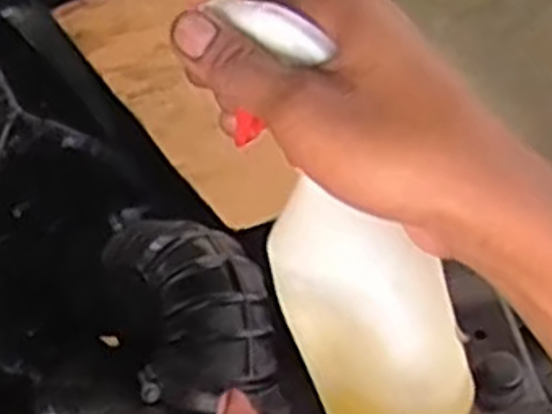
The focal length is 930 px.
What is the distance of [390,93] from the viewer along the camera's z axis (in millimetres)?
317

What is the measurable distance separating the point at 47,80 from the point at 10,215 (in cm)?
14.5

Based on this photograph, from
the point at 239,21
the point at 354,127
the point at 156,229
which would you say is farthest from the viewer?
the point at 156,229

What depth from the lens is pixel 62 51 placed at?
0.936m

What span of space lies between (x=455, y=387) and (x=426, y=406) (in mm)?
28

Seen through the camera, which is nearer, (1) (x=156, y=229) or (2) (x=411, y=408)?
(2) (x=411, y=408)

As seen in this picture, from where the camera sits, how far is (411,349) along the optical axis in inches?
15.16

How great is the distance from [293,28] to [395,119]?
0.204 feet

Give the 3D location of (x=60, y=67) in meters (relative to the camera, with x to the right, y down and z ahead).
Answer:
(-0.200, -0.131, 0.926)

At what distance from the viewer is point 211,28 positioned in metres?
0.365

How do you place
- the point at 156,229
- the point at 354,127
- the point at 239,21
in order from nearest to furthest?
1. the point at 354,127
2. the point at 239,21
3. the point at 156,229

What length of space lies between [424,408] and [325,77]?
0.152 m

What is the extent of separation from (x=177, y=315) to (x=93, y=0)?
41.9cm

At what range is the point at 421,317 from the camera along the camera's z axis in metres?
0.390

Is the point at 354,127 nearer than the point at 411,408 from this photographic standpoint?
Yes

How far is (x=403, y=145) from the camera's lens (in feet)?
1.029

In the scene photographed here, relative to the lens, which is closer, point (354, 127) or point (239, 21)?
point (354, 127)

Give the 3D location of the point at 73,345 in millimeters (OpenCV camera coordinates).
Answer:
(-162, 113, 777)

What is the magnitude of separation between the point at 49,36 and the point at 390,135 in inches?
27.55

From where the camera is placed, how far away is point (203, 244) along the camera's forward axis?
28.21 inches

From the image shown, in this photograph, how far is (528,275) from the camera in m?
0.313

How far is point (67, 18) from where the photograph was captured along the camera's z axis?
0.968 m

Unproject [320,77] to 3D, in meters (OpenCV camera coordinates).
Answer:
(0.016, -0.046, 0.334)
